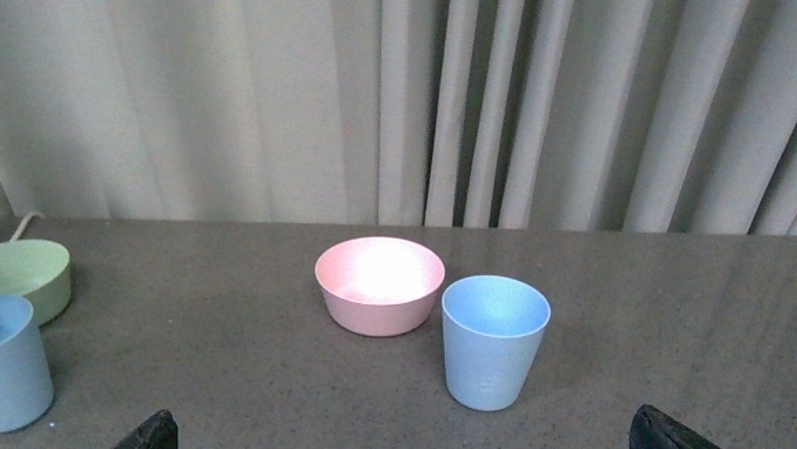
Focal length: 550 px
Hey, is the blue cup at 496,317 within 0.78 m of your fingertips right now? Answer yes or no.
yes

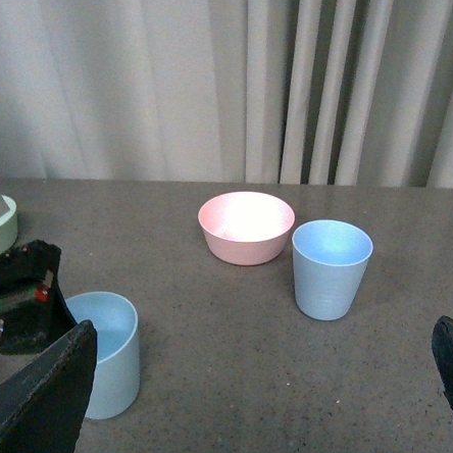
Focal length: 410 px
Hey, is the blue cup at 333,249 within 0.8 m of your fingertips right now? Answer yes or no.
yes

